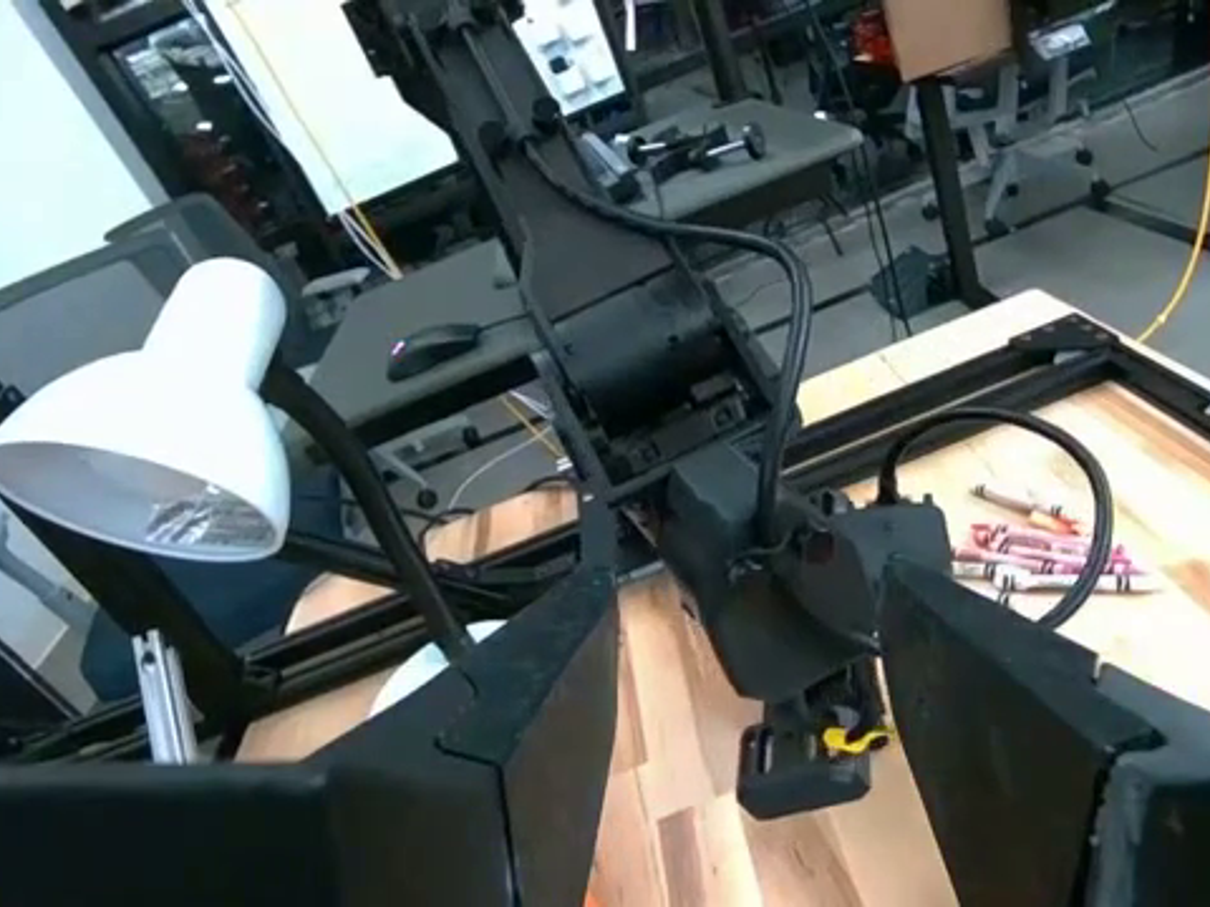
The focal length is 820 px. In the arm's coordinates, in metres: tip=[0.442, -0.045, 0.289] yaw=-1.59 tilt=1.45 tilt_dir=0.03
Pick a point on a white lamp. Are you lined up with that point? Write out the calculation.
White lamp: at (139, 454)
Spot straight below the gripper: below the image
Gap right in the image ≈ -0.256 m
Gap up in the image ≈ 0.209 m
Image right, in the arm's axes = (cos(yaw), sin(yaw)) = (cos(-1.59), sin(-1.59)) = (-0.019, -1.000)
Image up, in the arm's axes = (-sin(yaw), cos(yaw)) = (1.000, -0.019)
Move = gap right × image right + gap up × image up = -0.256 × (-0.019, -1.000) + 0.209 × (1.000, -0.019) = (0.214, 0.252) m
New position = tip + move = (0.442, -0.045) + (0.214, 0.252) = (0.656, 0.207) m
Distance to move = √(0.214² + 0.252²) = 0.331 m
Lined up (within 0.02 m)? 0.331 ≥ 0.02, so no
